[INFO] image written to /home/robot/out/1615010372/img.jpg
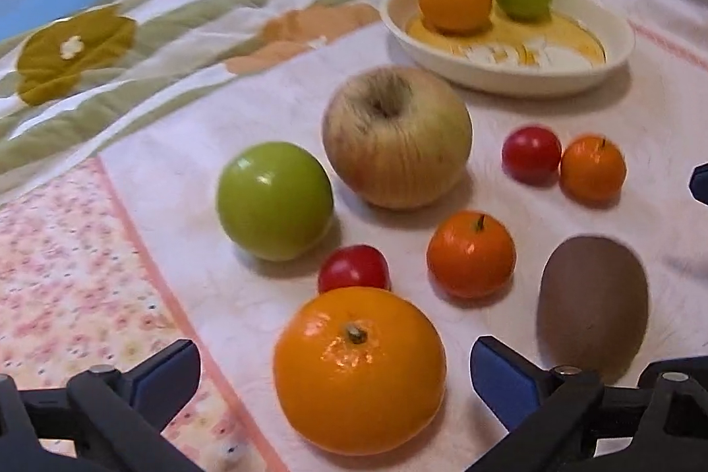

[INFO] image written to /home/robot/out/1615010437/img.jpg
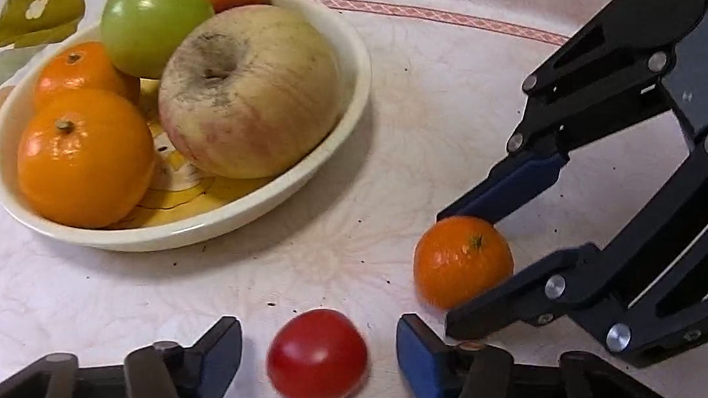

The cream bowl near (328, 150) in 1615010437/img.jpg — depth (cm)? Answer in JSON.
{"answer_cm": 18.4}
